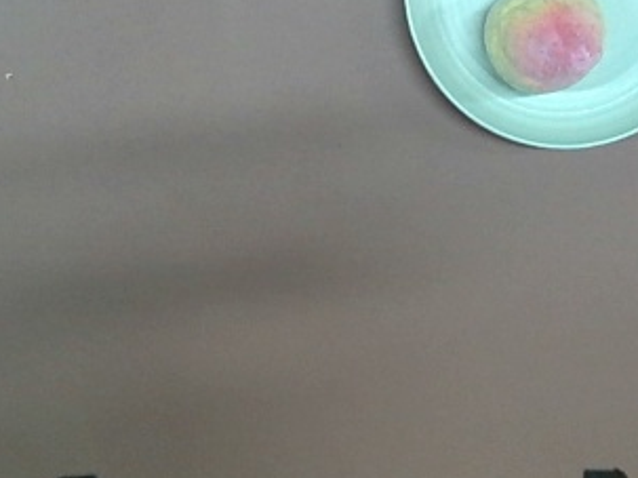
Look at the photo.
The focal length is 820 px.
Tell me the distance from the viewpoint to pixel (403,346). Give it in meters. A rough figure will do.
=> 0.63 m
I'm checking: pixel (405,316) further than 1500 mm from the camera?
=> no
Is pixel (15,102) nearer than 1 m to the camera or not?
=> yes
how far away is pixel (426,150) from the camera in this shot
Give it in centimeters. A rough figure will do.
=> 58 cm
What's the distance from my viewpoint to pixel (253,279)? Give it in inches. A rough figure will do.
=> 25 in
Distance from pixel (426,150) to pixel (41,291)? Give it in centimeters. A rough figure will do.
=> 31 cm
